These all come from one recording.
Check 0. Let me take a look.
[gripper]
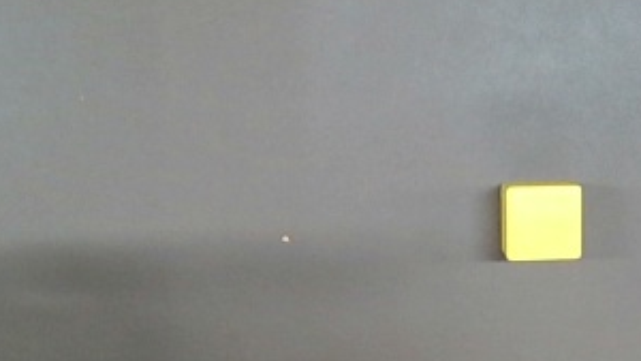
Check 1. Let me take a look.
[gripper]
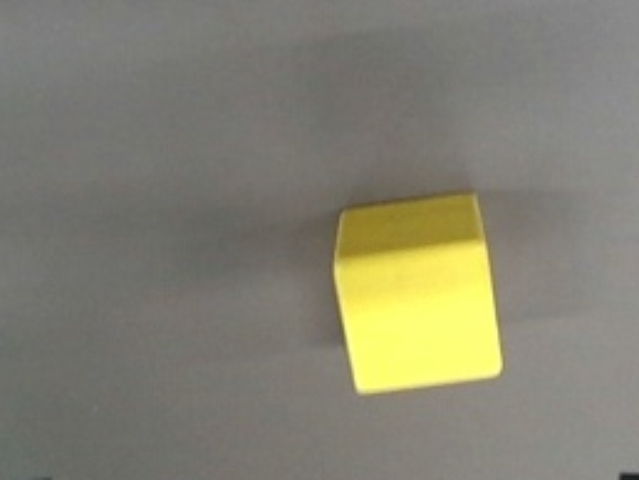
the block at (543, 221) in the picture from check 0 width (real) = 2.2 inches
